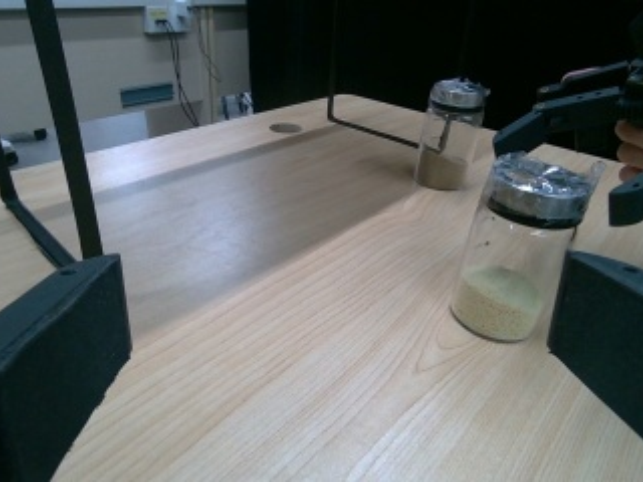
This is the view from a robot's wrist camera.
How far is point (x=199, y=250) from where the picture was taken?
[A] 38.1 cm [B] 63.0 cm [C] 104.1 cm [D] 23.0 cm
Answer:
A
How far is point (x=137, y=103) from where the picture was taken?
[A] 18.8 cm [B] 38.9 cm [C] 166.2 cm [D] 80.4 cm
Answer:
C
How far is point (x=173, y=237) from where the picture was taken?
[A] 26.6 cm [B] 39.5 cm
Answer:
B
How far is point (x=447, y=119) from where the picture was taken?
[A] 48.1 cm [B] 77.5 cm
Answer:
A
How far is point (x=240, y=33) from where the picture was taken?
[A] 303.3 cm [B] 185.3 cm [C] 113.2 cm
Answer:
B
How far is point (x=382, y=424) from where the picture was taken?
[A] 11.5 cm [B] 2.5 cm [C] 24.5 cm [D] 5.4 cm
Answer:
C
